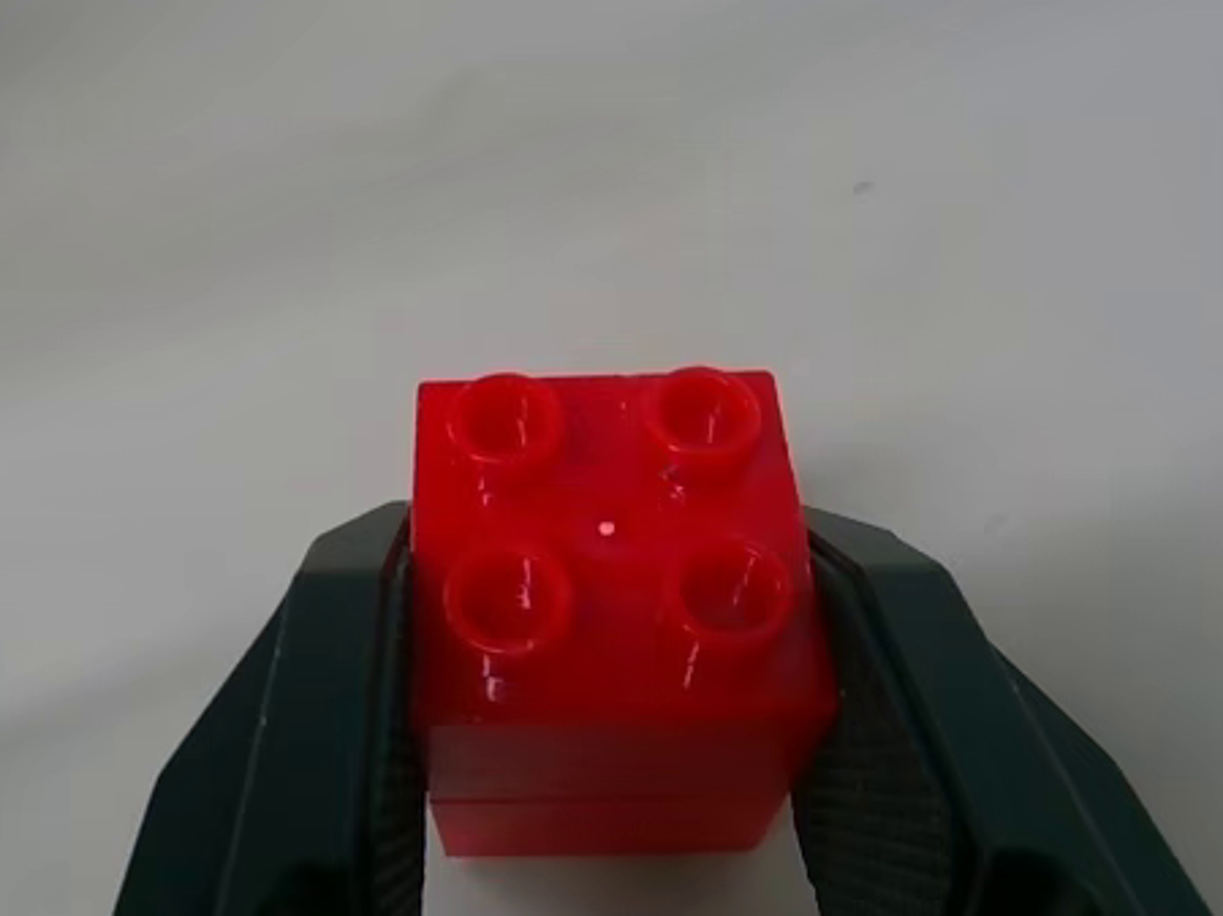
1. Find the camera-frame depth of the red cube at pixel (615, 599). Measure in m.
about 0.077 m
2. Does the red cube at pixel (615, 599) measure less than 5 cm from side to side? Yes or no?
yes
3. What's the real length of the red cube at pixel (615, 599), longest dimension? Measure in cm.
about 4.1 cm
